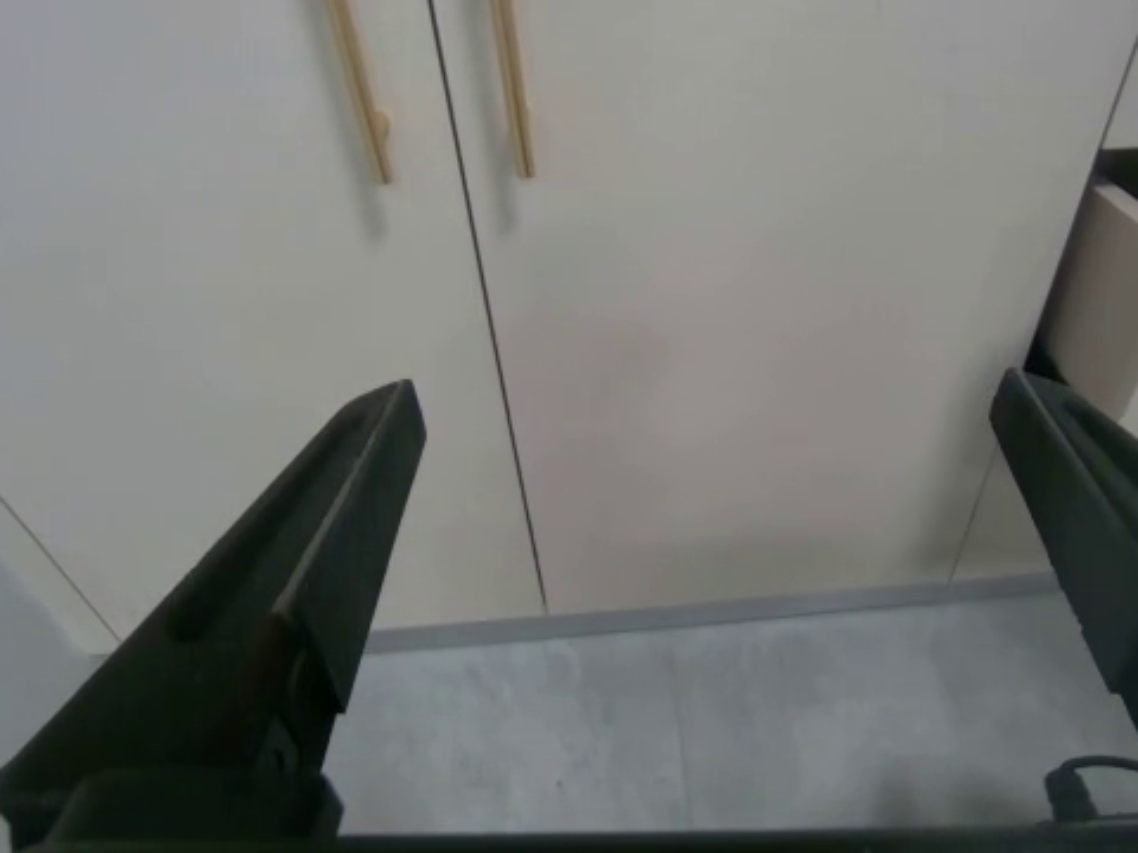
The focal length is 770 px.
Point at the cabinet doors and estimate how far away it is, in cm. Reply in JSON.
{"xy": [726, 309], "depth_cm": 51.3}
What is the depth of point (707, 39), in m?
0.400
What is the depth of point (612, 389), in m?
0.543
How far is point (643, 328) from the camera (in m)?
0.514
